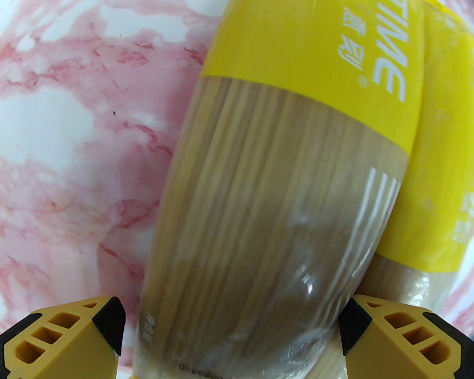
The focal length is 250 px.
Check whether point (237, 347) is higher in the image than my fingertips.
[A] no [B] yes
A
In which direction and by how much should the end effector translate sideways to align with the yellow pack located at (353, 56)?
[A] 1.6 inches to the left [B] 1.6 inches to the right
B
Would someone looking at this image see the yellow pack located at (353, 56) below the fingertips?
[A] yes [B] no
B
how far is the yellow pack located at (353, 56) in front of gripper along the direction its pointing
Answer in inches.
0.3 inches
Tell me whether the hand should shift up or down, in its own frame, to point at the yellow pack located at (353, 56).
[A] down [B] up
B
